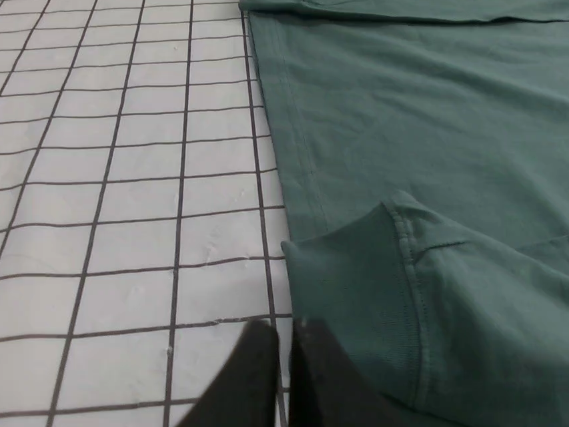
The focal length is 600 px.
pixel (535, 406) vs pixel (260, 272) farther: Pixel (260, 272)
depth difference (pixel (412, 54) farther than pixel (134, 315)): 18.3 centimeters
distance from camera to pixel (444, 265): 24.3 centimeters
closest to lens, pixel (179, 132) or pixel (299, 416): Pixel (299, 416)
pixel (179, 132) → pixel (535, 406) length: 27.6 centimeters
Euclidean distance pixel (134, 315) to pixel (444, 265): 14.6 centimeters
